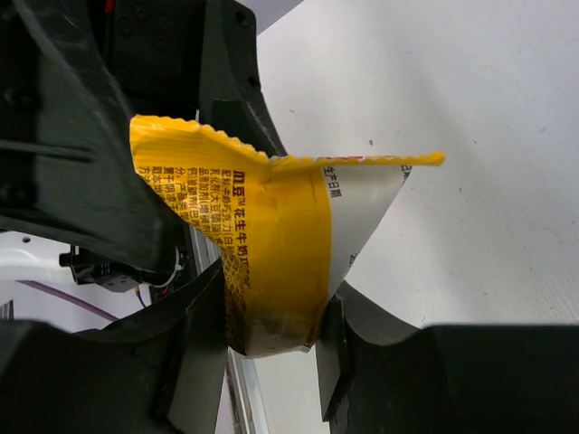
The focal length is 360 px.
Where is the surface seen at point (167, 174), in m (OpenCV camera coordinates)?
(-0.026, -0.010, 0.076)

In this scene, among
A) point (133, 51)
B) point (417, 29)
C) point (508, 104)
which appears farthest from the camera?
point (417, 29)

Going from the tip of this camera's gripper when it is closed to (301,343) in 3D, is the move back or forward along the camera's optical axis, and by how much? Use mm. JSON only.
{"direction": "back", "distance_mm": 38}

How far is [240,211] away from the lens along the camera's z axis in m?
0.08

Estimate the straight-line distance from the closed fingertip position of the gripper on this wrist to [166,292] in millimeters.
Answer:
372

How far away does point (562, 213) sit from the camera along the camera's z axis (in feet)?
0.92

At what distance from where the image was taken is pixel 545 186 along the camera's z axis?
0.29 m

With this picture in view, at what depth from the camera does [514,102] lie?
12.56 inches

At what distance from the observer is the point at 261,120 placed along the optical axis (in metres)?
0.14

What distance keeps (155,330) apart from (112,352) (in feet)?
0.08

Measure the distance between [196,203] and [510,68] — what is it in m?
0.37

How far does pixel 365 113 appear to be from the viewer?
39.6cm

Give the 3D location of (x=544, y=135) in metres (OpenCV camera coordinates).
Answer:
(0.219, -0.075, 0.301)

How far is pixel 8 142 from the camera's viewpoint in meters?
0.10

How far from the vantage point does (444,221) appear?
32.6 centimetres

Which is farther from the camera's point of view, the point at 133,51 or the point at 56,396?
the point at 133,51

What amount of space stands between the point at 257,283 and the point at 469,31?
0.39m

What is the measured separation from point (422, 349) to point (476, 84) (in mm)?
377

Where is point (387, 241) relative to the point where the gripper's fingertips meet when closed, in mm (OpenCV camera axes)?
(103, 3, 199)

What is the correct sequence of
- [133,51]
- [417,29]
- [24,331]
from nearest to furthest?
1. [24,331]
2. [133,51]
3. [417,29]

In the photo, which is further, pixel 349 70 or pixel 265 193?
pixel 349 70

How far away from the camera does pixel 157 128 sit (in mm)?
73

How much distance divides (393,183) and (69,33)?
9.7 centimetres

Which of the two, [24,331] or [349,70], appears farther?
[349,70]

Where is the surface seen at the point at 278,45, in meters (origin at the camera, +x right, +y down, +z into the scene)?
(-0.016, -0.248, 0.494)

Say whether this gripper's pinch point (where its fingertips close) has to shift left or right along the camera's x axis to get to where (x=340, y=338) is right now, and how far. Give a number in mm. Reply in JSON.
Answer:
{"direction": "right", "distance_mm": 17}

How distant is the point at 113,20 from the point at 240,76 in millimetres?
51
